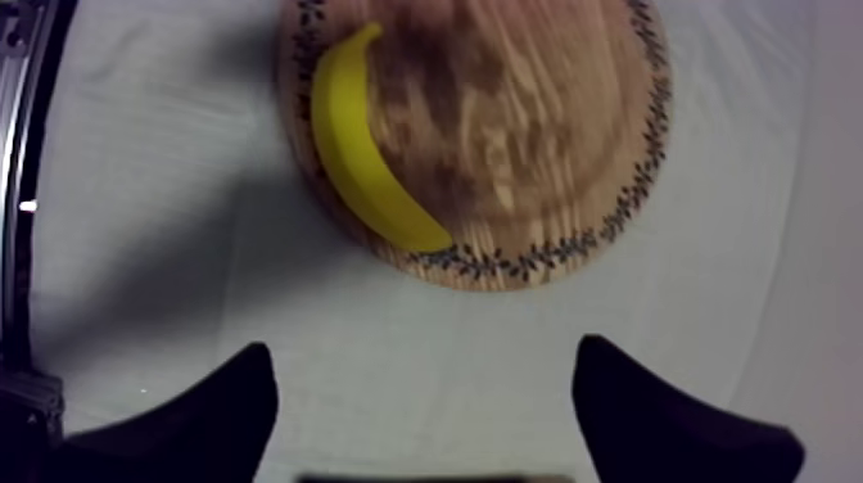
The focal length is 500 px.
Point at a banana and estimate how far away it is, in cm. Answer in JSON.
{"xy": [361, 156], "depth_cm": 26.7}
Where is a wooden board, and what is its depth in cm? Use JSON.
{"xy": [540, 130], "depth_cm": 34.1}
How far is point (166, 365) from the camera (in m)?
0.291
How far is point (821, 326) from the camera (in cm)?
41.2
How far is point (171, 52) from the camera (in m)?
0.253
